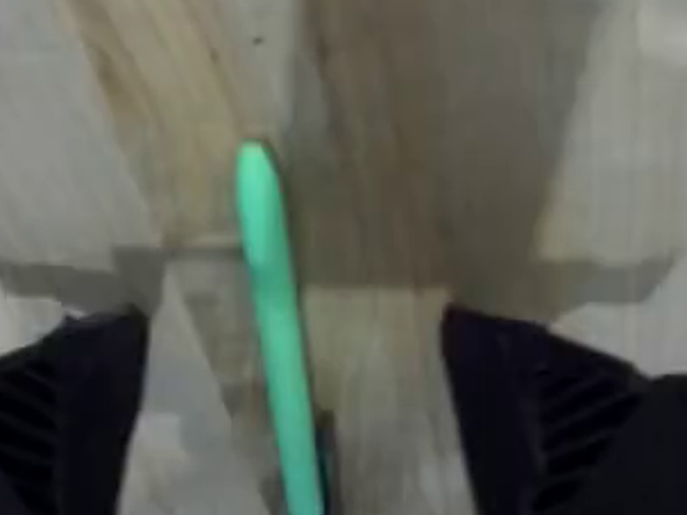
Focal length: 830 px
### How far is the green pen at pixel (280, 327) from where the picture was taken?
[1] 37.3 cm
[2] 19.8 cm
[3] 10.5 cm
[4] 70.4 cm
2

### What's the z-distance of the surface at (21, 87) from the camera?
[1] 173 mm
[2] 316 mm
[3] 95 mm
1

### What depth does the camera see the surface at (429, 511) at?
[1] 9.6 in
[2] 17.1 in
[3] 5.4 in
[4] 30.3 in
1

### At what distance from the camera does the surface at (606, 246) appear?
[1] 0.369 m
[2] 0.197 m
2

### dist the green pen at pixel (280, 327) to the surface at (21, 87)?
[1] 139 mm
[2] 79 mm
2

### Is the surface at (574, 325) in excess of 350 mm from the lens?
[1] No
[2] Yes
1

